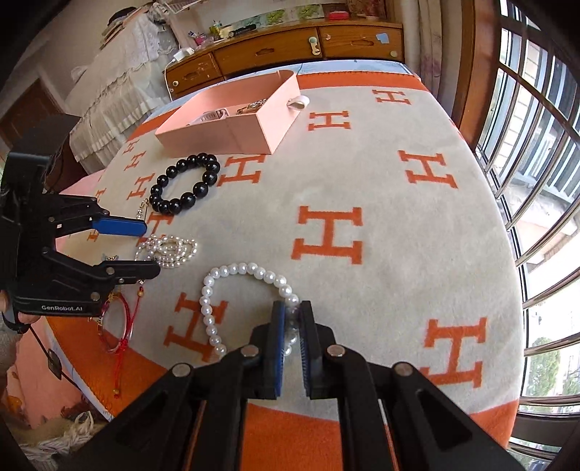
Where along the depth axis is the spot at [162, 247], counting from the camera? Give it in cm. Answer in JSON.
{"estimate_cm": 18.4}
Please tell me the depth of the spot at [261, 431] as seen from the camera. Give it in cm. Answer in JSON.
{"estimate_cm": 9.8}
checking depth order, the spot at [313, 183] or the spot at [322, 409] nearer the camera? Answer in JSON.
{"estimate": "spot at [322, 409]"}
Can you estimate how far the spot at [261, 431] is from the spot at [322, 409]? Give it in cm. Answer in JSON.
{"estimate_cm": 4.0}
